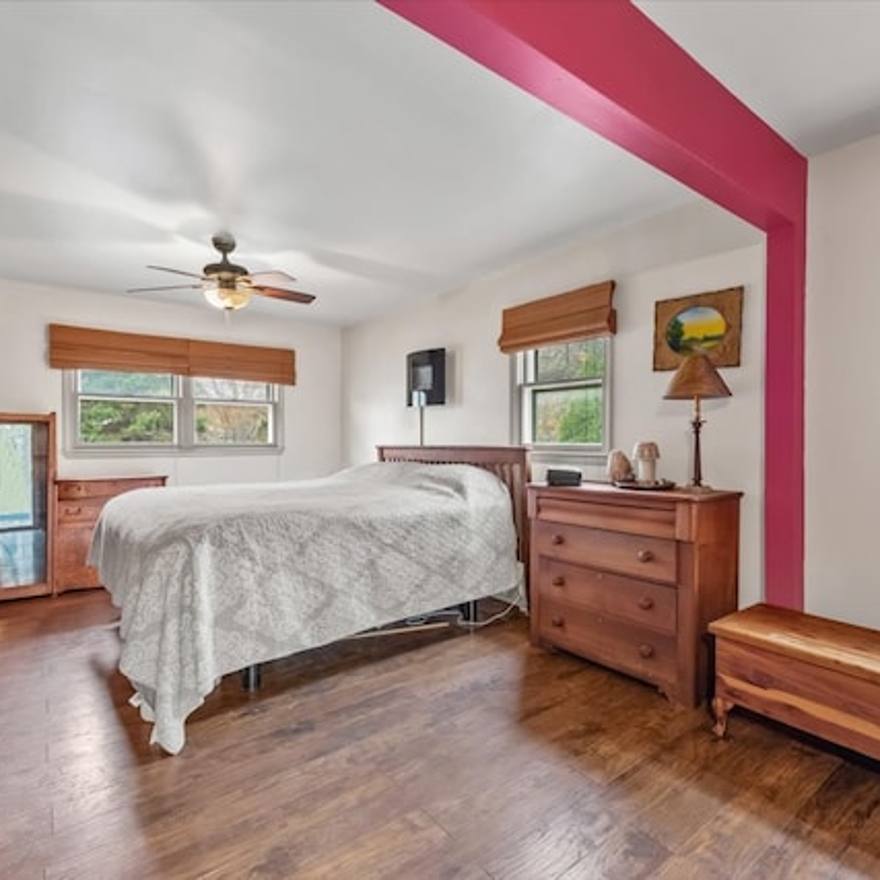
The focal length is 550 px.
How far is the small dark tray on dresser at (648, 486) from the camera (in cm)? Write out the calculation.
Edge pixels: (614, 485), (676, 485)
Actual size: about 30.2 cm
Size in pixels = 676 - 614 = 62 px
Distance from the camera = focal length * actual size / size in pixels = 550 * 30.2 / 62 = 267.9 cm
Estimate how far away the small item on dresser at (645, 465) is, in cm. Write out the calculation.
Edge pixels: (647, 440), (644, 484)
Actual size: about 21.8 cm
Size in pixels = sqrt((647 - 644)^2 + (484 - 440)^2) = 44 px
Distance from the camera = focal length * actual size / size in pixels = 550 * 21.8 / 44 = 272.5 cm
